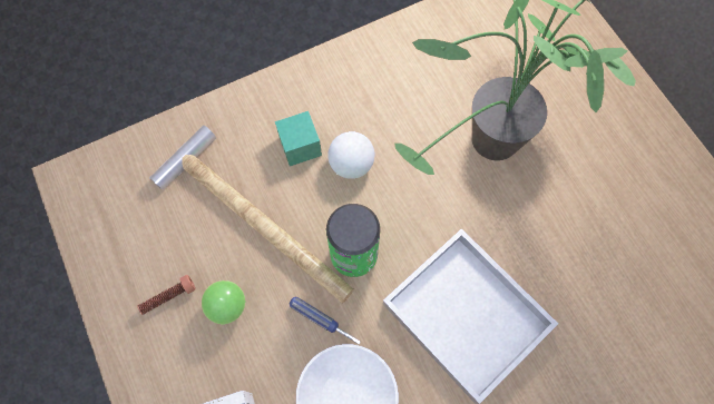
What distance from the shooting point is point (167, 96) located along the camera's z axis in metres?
1.744

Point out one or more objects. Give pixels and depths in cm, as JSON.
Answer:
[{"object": "screwdriver", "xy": [318, 317], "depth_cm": 79.3}, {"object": "ball", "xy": [223, 302], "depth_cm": 76.1}, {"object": "hammer", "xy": [245, 210], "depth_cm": 83.6}, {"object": "bolt", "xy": [167, 295], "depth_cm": 80.1}]

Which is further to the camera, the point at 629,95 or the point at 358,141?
the point at 629,95

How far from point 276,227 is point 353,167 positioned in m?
0.135

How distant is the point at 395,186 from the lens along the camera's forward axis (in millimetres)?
875

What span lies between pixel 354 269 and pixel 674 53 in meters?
0.554

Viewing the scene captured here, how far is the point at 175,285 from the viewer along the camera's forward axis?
0.810 metres

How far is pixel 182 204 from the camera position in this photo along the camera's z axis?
2.845 feet

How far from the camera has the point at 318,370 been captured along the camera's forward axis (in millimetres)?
768

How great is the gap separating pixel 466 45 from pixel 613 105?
0.242 metres

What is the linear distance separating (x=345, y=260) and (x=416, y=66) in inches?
14.35

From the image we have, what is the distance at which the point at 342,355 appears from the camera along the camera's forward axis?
30.44 inches

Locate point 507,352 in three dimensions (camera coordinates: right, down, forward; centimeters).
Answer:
(19.7, 19.7, 79.0)

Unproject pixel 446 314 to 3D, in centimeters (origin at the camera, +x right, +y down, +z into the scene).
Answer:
(11.9, 15.1, 80.7)

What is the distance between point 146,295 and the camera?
2.693 ft

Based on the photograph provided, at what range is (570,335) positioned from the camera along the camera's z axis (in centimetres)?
80.0
